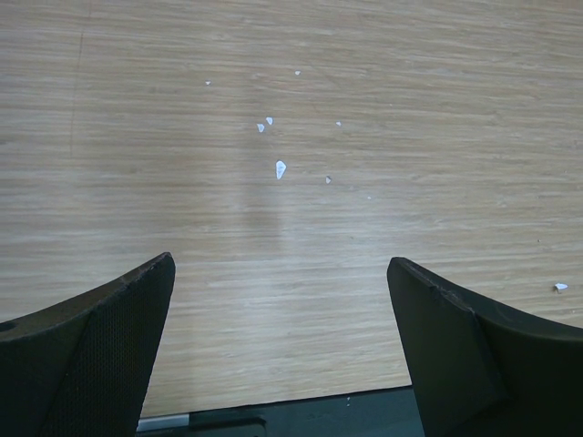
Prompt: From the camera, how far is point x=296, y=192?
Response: The camera is separated from point x=296, y=192 by 333 millimetres.

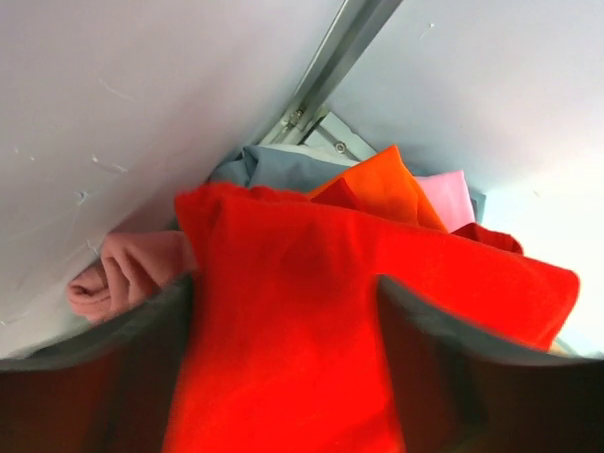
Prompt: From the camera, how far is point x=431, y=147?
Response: The camera is separated from point x=431, y=147 by 381 millimetres.

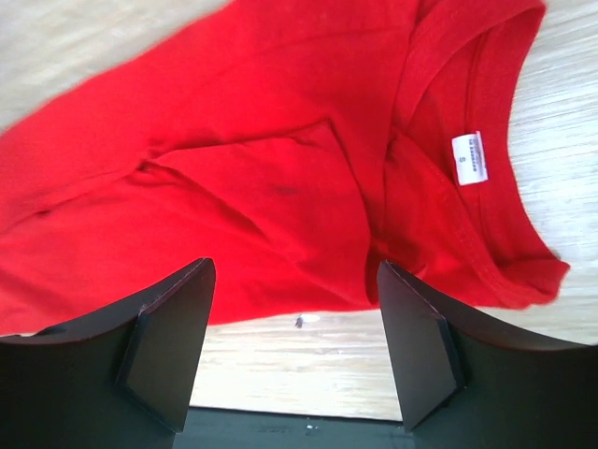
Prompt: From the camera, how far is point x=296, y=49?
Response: The camera is separated from point x=296, y=49 by 230 millimetres.

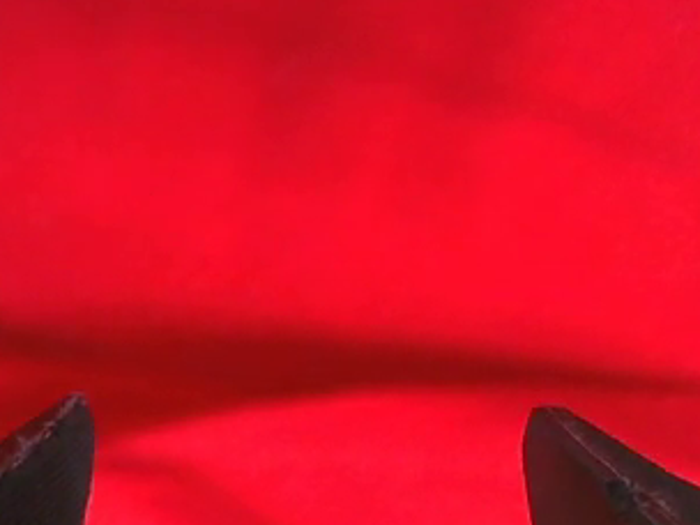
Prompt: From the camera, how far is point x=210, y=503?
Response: The camera is separated from point x=210, y=503 by 261 millimetres.

